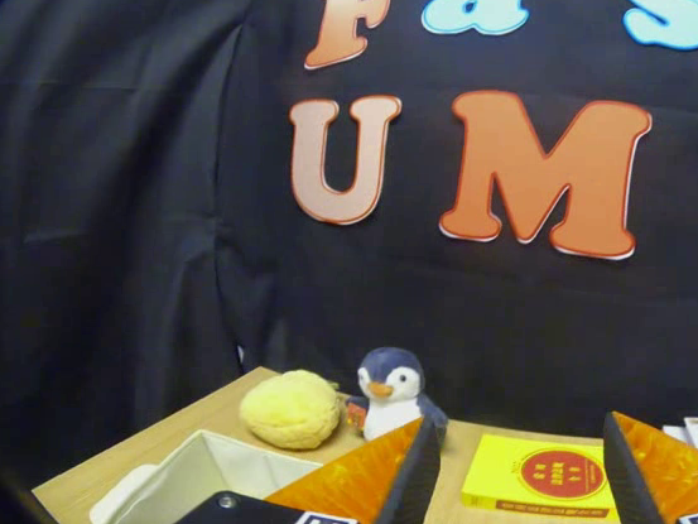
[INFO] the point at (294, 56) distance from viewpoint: 112.9 cm.
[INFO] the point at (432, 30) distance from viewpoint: 84.0 cm.
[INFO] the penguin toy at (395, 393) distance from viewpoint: 66.9 cm.
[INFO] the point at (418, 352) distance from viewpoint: 99.6 cm.
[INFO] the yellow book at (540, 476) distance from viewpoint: 53.4 cm.
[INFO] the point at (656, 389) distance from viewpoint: 64.8 cm.
